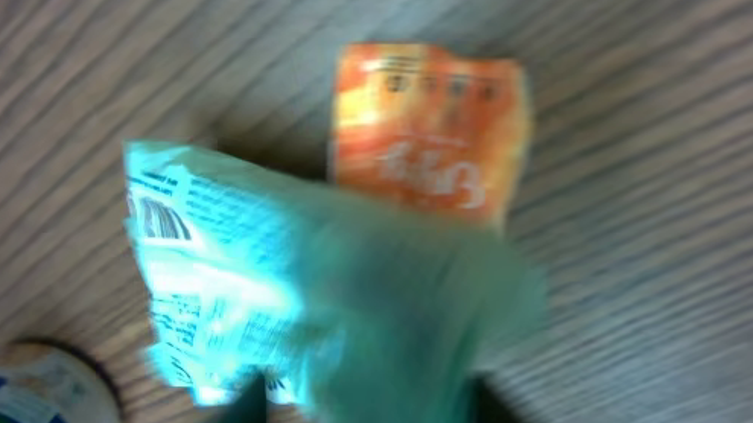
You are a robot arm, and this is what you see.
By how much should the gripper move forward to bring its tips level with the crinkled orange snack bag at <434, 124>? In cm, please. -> 5.7
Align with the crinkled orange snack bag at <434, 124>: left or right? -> right
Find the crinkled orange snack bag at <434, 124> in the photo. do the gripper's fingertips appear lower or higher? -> lower
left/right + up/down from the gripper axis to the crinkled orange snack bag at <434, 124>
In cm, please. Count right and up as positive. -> (1.3, 3.8)
